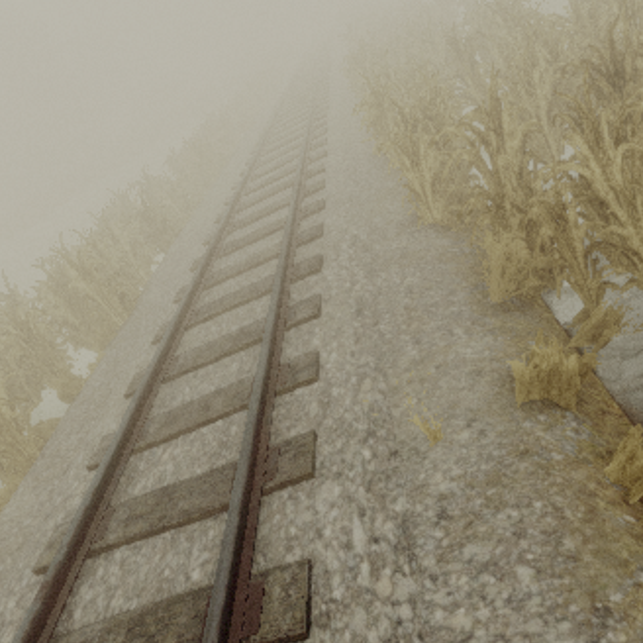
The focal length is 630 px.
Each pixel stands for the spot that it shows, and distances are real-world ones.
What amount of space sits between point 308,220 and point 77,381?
4.22 metres

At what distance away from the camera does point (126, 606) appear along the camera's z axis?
13.9ft

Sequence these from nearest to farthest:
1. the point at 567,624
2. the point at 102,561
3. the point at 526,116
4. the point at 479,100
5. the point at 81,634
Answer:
the point at 567,624, the point at 81,634, the point at 102,561, the point at 526,116, the point at 479,100

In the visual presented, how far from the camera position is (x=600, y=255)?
6636mm

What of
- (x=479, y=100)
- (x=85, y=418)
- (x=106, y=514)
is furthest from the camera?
(x=479, y=100)

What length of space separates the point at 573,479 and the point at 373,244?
15.6ft

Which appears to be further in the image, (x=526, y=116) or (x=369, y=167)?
(x=369, y=167)

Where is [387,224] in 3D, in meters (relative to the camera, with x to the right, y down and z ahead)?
(0.86, -1.34, 8.48)

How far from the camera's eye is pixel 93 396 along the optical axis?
8.14 meters

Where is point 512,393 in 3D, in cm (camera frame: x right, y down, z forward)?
(136, 50, 466)

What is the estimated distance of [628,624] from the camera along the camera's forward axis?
301 cm

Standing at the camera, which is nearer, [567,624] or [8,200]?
[567,624]

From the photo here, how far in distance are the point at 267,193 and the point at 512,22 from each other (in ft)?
19.5

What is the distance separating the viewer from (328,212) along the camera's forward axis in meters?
9.65

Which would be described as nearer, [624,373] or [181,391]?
[624,373]

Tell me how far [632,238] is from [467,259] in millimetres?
2012

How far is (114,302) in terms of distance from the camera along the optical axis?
1045 centimetres

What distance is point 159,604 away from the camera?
4.04m

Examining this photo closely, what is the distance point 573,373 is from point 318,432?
187 centimetres

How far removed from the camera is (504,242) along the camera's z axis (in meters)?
5.73

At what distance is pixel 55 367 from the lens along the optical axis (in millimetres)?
10023

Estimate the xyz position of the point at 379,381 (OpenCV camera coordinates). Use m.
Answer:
(0.47, 0.48, 5.36)
